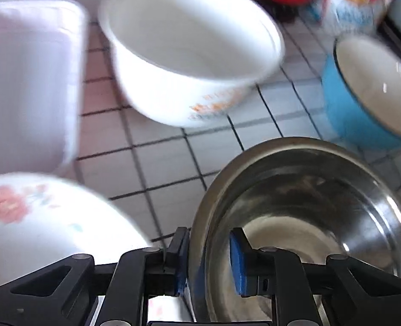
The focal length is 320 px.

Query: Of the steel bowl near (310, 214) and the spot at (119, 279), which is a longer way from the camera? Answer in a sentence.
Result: For the steel bowl near (310, 214) versus the spot at (119, 279), the deeper object is the steel bowl near (310, 214).
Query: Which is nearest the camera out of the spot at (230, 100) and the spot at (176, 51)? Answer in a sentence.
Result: Looking at the spot at (230, 100) and the spot at (176, 51), what sits nearer the lens is the spot at (230, 100).
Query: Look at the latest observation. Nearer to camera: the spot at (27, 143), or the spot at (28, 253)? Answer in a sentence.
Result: Comparing how far the spot at (27, 143) and the spot at (28, 253) are from the camera, the nearer is the spot at (28, 253).
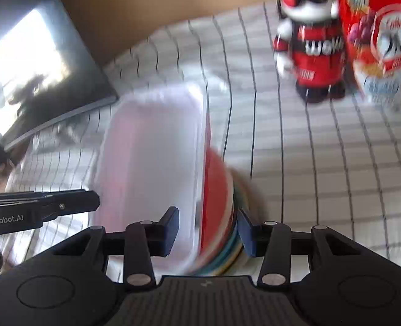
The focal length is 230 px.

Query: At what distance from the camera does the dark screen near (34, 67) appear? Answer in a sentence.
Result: The dark screen near (34, 67) lies at roughly 411 mm from the camera.
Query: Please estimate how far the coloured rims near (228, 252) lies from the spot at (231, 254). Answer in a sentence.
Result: The distance separating the coloured rims near (228, 252) and the spot at (231, 254) is roughly 5 mm.
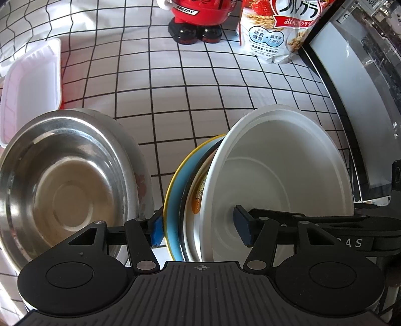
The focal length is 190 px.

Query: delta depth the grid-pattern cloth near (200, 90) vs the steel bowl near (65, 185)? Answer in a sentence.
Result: Subtracting the depth of the steel bowl near (65, 185) from that of the grid-pattern cloth near (200, 90) gives 79 mm.
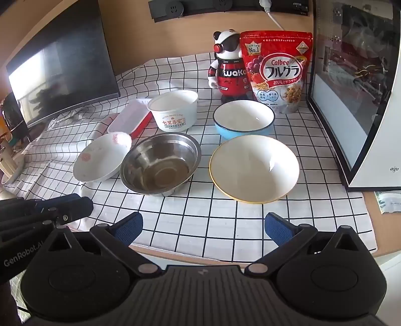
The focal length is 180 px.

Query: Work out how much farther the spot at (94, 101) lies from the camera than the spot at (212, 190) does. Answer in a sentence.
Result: Relative to the camera, the spot at (94, 101) is deeper than the spot at (212, 190) by 232 mm.
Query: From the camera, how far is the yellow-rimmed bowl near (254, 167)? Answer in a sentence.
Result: The estimated depth of the yellow-rimmed bowl near (254, 167) from the camera is 352 mm.
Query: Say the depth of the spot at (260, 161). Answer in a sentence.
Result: Along the camera's viewing axis, the spot at (260, 161) is 351 mm out.
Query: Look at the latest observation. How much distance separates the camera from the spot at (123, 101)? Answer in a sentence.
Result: The camera is separated from the spot at (123, 101) by 665 mm.
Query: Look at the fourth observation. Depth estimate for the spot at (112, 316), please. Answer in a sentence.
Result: The camera is separated from the spot at (112, 316) by 31 mm.
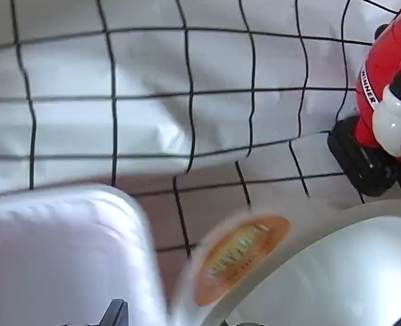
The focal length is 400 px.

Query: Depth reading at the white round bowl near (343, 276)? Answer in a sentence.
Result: Along the camera's viewing axis, the white round bowl near (343, 276) is 181 mm out.
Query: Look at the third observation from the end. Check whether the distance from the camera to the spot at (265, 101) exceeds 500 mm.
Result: No.
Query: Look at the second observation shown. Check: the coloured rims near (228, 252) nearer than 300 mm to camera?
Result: Yes.
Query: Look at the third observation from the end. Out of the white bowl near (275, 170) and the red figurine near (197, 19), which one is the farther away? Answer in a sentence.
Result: Comparing the red figurine near (197, 19) and the white bowl near (275, 170), the more distant object is the red figurine.
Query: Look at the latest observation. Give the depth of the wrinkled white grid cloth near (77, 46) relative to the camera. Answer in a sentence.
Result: The camera is separated from the wrinkled white grid cloth near (77, 46) by 203 mm.
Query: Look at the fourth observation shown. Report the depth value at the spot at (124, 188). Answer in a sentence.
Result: The camera sees the spot at (124, 188) at a depth of 409 mm.
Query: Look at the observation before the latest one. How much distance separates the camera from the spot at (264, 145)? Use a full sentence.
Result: The distance between the camera and the spot at (264, 145) comes out to 349 mm.
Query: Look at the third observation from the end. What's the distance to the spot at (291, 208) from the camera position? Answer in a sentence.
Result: From where the picture was taken, the spot at (291, 208) is about 166 mm away.
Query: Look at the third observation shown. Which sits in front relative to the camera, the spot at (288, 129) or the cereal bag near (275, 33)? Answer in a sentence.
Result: Of the two, the spot at (288, 129) and the cereal bag near (275, 33), the one nearest the camera is the spot at (288, 129).
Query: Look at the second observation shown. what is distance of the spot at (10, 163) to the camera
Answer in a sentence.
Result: Measured from the camera, the spot at (10, 163) is 801 mm away.
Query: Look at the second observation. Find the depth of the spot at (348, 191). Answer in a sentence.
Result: From the lens, the spot at (348, 191) is about 267 mm away.
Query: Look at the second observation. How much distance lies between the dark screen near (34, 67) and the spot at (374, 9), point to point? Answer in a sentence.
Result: The dark screen near (34, 67) and the spot at (374, 9) are 679 mm apart.
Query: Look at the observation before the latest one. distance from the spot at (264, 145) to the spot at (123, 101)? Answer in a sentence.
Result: The spot at (264, 145) and the spot at (123, 101) are 585 mm apart.
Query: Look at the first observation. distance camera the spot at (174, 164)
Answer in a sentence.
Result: Looking through the camera, the spot at (174, 164) is about 267 mm away.
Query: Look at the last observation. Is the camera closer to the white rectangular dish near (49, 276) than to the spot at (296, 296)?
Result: No.
